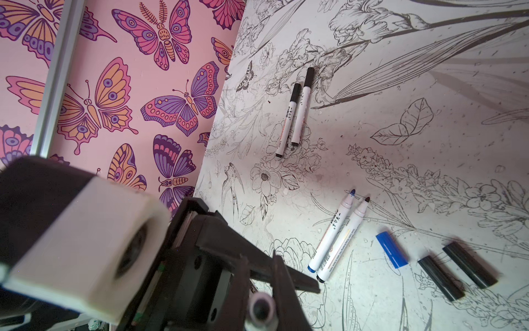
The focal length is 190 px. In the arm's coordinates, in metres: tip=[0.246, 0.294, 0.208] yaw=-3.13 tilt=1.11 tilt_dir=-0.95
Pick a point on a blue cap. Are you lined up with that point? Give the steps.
Blue cap: at (397, 259)
Going straight down, the gripper lands at: (257, 267)
Offset right in the image ~ 0.014 m
Offset up in the image ~ -0.007 m, ignoring height (the point only appears above the landing spot because of the viewpoint)
Image right, in the arm's axes = (cos(yaw), sin(yaw)) = (cos(-3.13), sin(-3.13)) = (-1.000, -0.012)
Image up, in the arm's axes = (-sin(yaw), cos(yaw)) = (0.012, -1.000)
Move = offset right * image right + offset up * image up = 0.014 * (-1.000, -0.012) + (-0.007) * (0.012, -1.000) = (-0.014, 0.007) m
Goal = tip + move = (0.246, 0.294) + (-0.014, 0.007) = (0.232, 0.301) m
Length of the move = sqrt((-0.014)**2 + 0.007**2) = 0.016 m
Lined up (within 0.02 m)? 0.016 < 0.02, so yes
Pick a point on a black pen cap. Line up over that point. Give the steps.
Black pen cap: at (438, 275)
Going straight down, the gripper lands at: (257, 267)
Offset right in the image ~ 0.043 m
Offset up in the image ~ -0.018 m
Image right, in the arm's axes = (cos(yaw), sin(yaw)) = (cos(-3.13), sin(-3.13)) = (-1.000, -0.012)
Image up, in the arm's axes = (-sin(yaw), cos(yaw)) = (0.012, -1.000)
Move = offset right * image right + offset up * image up = 0.043 * (-1.000, -0.012) + (-0.018) * (0.012, -1.000) = (-0.043, 0.017) m
Goal = tip + move = (0.246, 0.294) + (-0.043, 0.017) = (0.203, 0.311) m
Length of the move = sqrt((-0.043)**2 + 0.017**2) = 0.046 m
Lined up before the move (within 0.02 m)? 0.046 >= 0.02, so no
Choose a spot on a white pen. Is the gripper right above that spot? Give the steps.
White pen: at (291, 109)
Going straight down, the gripper lands at: (257, 267)
Offset right in the image ~ -0.103 m, ignoring height (the point only appears right of the landing spot because of the viewpoint)
Offset up in the image ~ 0.226 m
Image right, in the arm's axes = (cos(yaw), sin(yaw)) = (cos(-3.13), sin(-3.13)) = (-1.000, -0.012)
Image up, in the arm's axes = (-sin(yaw), cos(yaw)) = (0.012, -1.000)
Move = offset right * image right + offset up * image up = -0.103 * (-1.000, -0.012) + 0.226 * (0.012, -1.000) = (0.106, -0.225) m
Goal = tip + move = (0.246, 0.294) + (0.106, -0.225) = (0.352, 0.069) m
Length of the move = sqrt(0.106**2 + (-0.225)**2) = 0.249 m
Lined up (within 0.02 m)? 0.249 >= 0.02, so no
